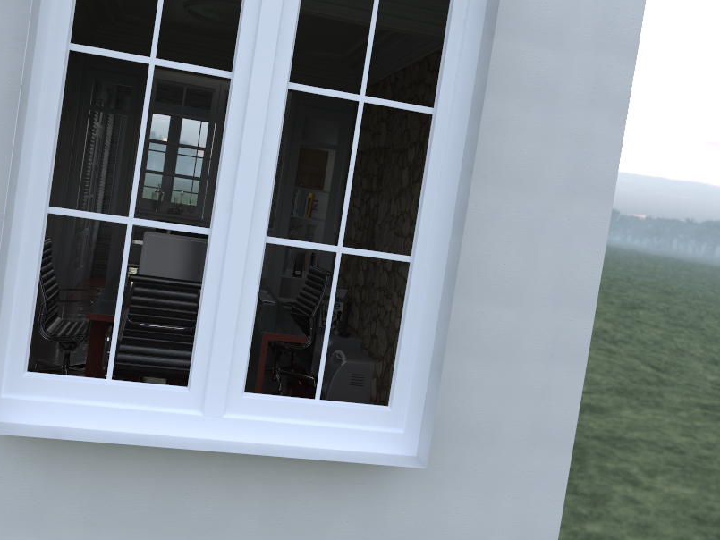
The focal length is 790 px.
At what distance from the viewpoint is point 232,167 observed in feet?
8.93

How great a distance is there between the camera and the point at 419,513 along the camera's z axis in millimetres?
3139

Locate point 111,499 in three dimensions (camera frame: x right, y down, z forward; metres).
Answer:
(-0.90, 0.83, 2.88)

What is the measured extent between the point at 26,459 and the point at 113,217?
92 centimetres

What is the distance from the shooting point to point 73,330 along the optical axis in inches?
213

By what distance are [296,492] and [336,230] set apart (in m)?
5.64

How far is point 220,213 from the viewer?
273 cm

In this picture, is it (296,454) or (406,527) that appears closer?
(296,454)

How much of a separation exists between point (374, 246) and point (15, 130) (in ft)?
15.0

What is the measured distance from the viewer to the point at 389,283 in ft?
20.3

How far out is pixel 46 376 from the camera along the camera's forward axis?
267cm

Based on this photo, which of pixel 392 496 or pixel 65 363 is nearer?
pixel 392 496

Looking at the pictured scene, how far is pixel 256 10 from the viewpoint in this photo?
8.79 ft

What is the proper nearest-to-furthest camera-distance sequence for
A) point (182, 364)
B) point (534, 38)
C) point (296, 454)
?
point (296, 454) < point (534, 38) < point (182, 364)

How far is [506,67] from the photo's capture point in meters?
3.02

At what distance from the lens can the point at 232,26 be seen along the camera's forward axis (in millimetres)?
6982

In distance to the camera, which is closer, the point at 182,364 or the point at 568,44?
the point at 568,44

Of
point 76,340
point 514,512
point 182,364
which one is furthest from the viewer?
point 76,340

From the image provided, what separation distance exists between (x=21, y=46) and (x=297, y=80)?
18.9 feet

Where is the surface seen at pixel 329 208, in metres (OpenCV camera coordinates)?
(-0.33, -0.66, 8.48)

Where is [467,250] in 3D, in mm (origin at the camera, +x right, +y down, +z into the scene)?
(414, -75, 3063)

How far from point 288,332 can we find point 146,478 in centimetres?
209

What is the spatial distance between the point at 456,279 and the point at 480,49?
0.86 m
